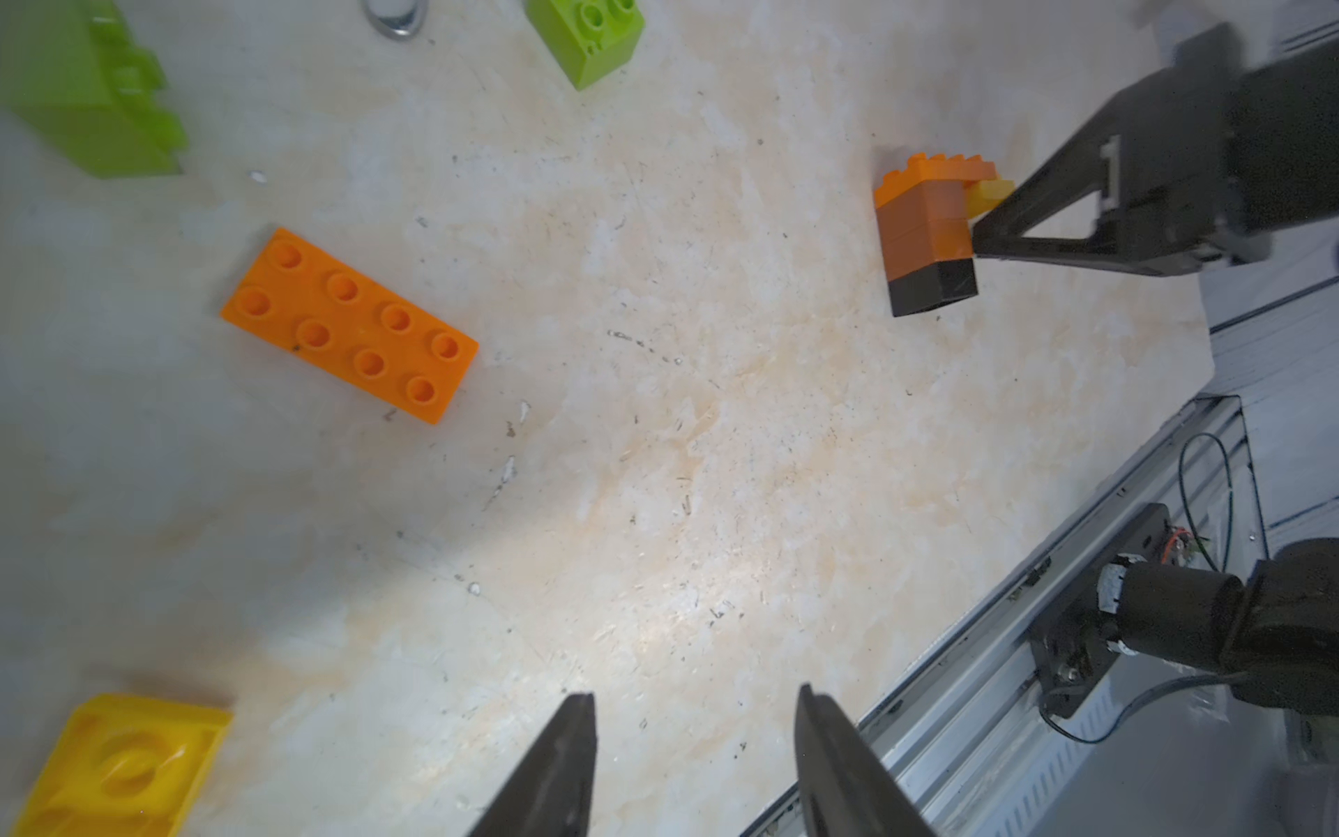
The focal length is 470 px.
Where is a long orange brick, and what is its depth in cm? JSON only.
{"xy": [347, 326], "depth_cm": 14.8}
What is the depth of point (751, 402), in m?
0.225
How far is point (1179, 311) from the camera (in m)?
0.434
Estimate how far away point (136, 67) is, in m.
0.123
